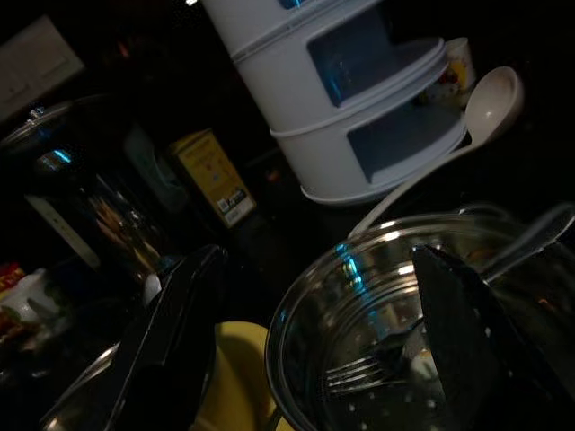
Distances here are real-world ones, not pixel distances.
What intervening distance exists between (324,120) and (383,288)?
0.707 feet

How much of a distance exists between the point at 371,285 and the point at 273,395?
0.114 meters

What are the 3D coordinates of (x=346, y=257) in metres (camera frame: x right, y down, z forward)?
(0.042, 0.037, 0.282)

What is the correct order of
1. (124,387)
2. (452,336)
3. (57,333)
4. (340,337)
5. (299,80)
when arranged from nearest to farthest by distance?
(124,387) → (452,336) → (340,337) → (299,80) → (57,333)

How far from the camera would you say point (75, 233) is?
449mm

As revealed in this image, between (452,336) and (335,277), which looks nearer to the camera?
(452,336)

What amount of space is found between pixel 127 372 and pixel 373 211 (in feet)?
1.161

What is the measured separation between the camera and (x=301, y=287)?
0.274 m

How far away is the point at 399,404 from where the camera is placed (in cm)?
20.6

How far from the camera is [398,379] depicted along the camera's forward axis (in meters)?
0.220

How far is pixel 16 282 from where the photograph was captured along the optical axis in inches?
24.01

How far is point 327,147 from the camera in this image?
1.426 feet

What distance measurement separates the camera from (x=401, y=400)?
207 millimetres

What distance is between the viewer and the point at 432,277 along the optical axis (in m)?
0.095

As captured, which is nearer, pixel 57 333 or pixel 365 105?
pixel 365 105

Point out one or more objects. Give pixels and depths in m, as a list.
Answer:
- metal fork (376, 367): 0.234 m

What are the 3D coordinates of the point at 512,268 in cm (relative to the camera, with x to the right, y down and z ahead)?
(13.0, 3.5, 21.4)

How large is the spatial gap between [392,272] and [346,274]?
0.034 metres
